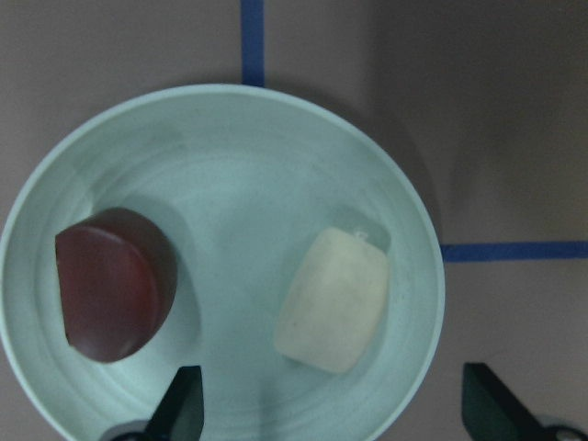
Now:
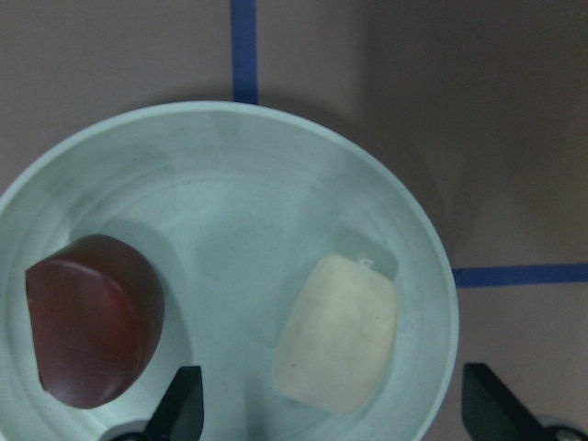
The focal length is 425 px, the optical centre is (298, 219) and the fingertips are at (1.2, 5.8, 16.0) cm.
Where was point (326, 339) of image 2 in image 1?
[324, 301]
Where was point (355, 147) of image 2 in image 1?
[352, 128]
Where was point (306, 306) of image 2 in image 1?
[306, 272]
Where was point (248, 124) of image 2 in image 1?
[255, 106]
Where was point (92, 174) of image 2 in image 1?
[114, 151]
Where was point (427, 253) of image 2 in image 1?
[418, 229]
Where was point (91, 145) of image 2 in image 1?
[114, 124]
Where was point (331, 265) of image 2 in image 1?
[329, 237]
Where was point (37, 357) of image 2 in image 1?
[64, 315]
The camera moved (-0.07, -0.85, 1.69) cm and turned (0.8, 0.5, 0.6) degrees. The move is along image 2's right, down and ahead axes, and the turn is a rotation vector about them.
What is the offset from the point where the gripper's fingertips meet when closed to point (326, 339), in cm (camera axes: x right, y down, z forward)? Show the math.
In image 1: (324, 301)
Lens distortion: small
With the camera's turn undone = (324, 301) rotated by (-0.8, -0.5, -0.6) degrees = (321, 307)
Disparity in y = 307 - 339 = -32 px
Pixels from centre = 307 - 219 = 88 px
Depth = (focal length * move down - pixels from centre * move ahead) / disparity = (425 * (-0.85) - 88 * 1.69) / (-32) = (-361.25 - 148.72) / (-32) = -509.97 / (-32) = 15.9 cm
Right of the camera = (x - centre x) * depth / focal length = (326 - 298) * 15.9 / 425 = 1.0 cm
Down from the camera = (y - centre y) * depth / focal length = (339 - 219) * 15.9 / 425 = 4.5 cm
Offset = (right, down, depth) - fingertips = (1.0, 4.5, 15.9) - (1.2, 5.8, 16.0) = (-0.2, -1.3, -0.1) cm
Between the fingers? maybe
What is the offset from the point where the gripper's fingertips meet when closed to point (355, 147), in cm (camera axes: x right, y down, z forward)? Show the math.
In image 1: (352, 128)
Lens distortion: small
With the camera's turn undone = (352, 128) rotated by (-0.8, -0.5, -0.6) degrees = (347, 134)
Disparity in y = 134 - 147 = -13 px
Pixels from centre = 134 - 219 = -85 px
Depth = (focal length * move down - pixels from centre * move ahead) / disparity = (425 * (-0.85) - (-85) * 1.69) / (-13) = (-361.25 - (-143.65)) / (-13) = -217.6 / (-13) = 16.7 cm
Right of the camera = (x - centre x) * depth / focal length = (355 - 298) * 16.7 / 425 = 2.2 cm
Down from the camera = (y - centre y) * depth / focal length = (147 - 219) * 16.7 / 425 = -2.8 cm
Offset = (right, down, depth) - fingertips = (2.2, -2.8, 16.7) - (1.2, 5.8, 16.0) = (1.0, -8.6, 0.7) cm
Between the fingers? no
